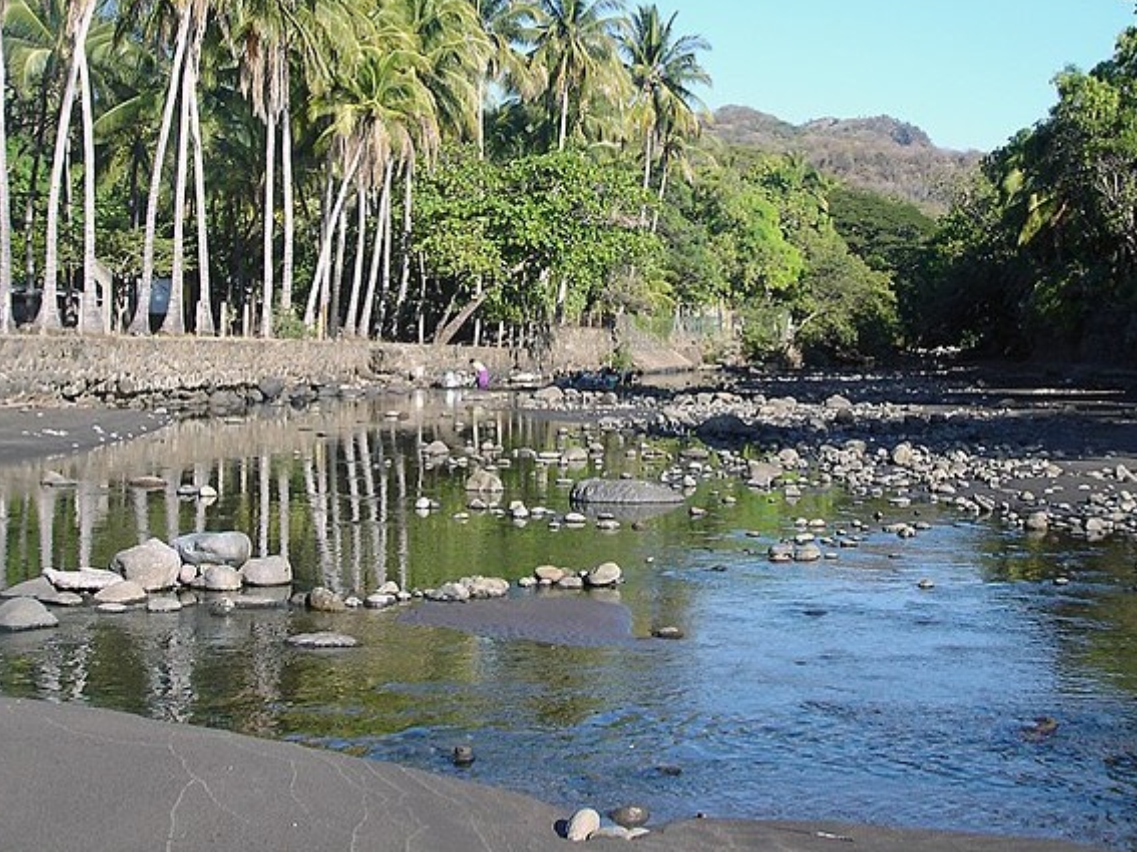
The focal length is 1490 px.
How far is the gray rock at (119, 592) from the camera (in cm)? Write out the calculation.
Endpoints: (93, 596), (145, 596)
Real size ~ 41.7 cm
Size in the image = 145 - 93 = 52 px
Distance = focal length * real size / size in the image = 1490 * 41.7 / 52 = 1194.9 cm
